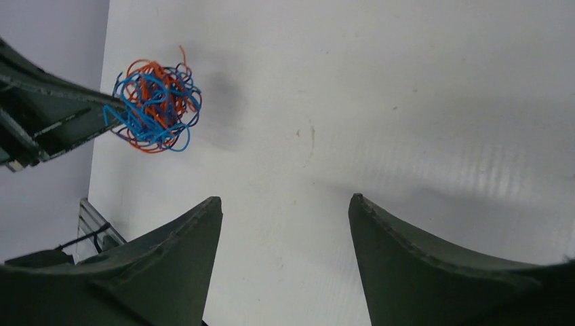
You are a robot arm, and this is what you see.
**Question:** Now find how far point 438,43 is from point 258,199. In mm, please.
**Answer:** 195

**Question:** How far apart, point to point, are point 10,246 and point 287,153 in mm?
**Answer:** 733

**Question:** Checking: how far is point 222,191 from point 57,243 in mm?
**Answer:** 626

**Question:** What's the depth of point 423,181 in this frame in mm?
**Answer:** 186

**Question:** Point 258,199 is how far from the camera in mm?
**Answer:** 287

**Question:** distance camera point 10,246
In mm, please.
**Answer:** 633

